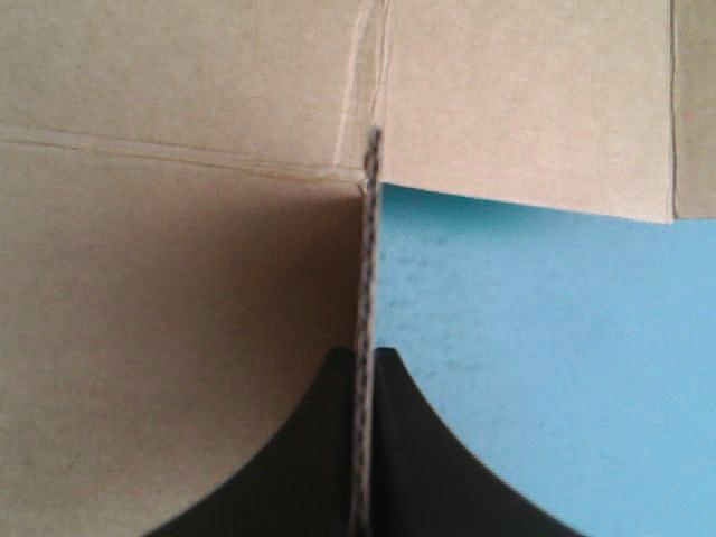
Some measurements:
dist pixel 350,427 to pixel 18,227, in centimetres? Approx. 12.7 centimetres
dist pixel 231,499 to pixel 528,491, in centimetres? Approx. 19.9 centimetres
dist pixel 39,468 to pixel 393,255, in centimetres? Approx. 13.2 centimetres
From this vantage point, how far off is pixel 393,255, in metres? Approx. 0.210 metres
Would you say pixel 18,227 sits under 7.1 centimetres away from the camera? No
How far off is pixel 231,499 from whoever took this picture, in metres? Approx. 0.066 metres
